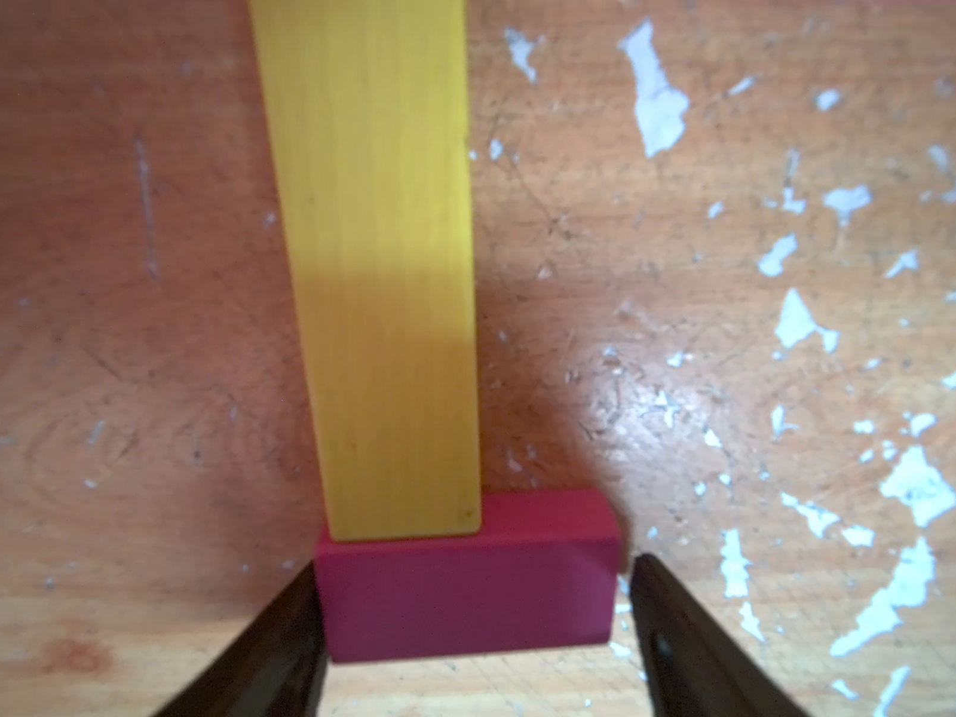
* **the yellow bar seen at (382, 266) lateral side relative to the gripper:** left
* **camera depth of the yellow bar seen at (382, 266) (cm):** 6.4
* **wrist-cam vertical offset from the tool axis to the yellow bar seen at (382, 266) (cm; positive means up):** 7.0
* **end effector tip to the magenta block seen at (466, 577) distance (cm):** 1.7
